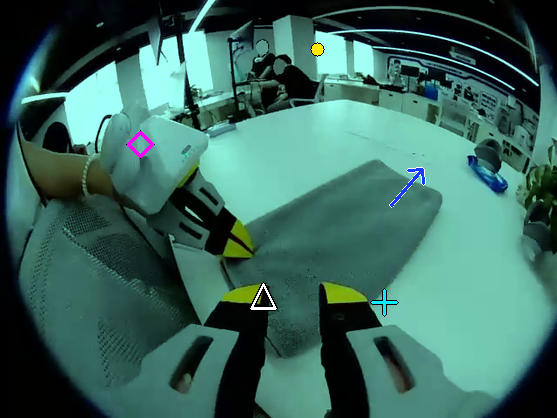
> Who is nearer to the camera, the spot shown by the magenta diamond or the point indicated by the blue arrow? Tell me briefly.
The spot shown by the magenta diamond is the nearer one.
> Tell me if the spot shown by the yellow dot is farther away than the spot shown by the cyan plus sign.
yes
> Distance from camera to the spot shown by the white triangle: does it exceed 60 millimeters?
yes
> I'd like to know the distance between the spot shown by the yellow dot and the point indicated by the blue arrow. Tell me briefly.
Close to 5524 millimeters.
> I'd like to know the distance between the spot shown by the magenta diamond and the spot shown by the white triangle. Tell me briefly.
Around 123 millimeters.
